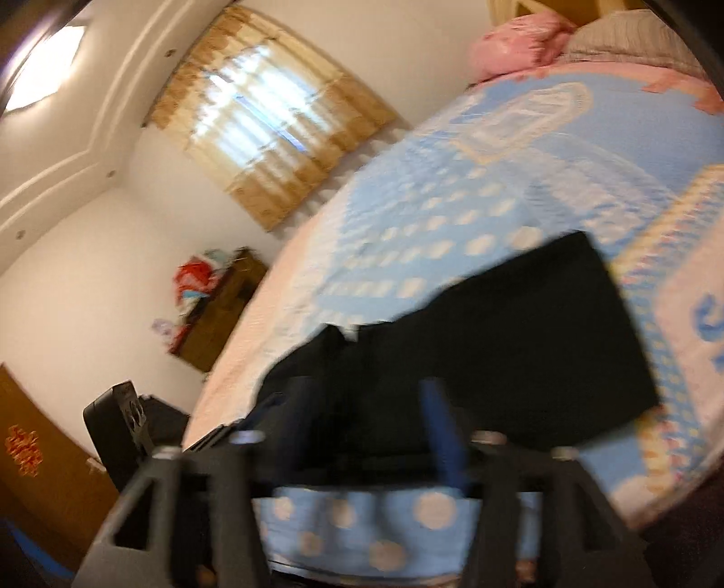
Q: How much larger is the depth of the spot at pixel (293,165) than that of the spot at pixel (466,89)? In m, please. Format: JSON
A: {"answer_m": 0.51}
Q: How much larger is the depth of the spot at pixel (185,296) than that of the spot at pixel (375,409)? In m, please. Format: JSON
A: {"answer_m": 1.97}
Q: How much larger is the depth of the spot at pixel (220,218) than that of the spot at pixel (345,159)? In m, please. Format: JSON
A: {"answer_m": 0.34}
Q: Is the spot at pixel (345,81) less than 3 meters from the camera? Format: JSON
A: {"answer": true}
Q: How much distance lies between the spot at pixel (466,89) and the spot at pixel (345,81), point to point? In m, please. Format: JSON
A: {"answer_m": 0.96}
